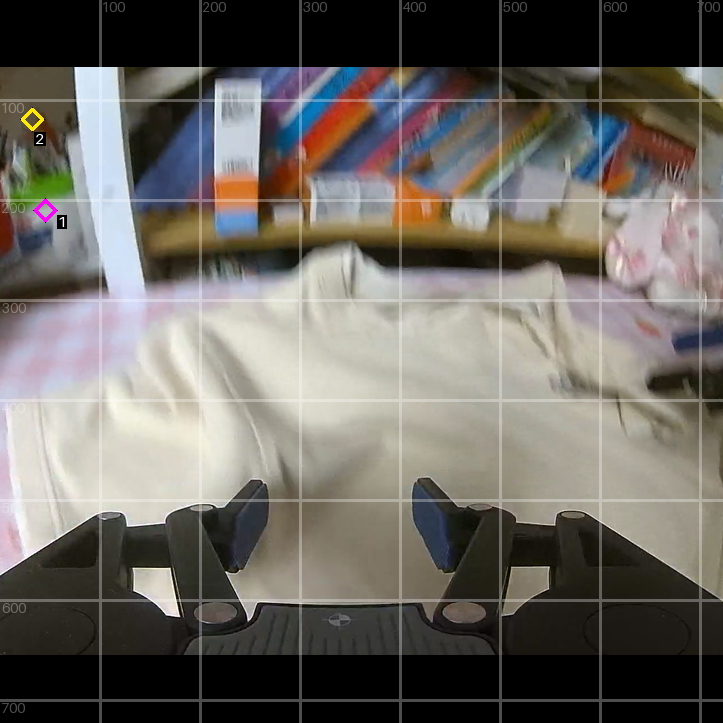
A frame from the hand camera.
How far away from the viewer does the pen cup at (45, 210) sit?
326 mm

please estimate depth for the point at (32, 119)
358 mm

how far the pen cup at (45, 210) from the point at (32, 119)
202 mm

